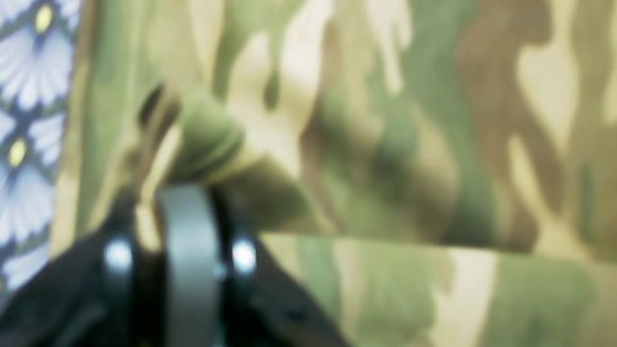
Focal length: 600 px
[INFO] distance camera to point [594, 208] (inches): 7
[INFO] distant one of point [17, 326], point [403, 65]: point [403, 65]
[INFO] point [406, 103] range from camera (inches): 7
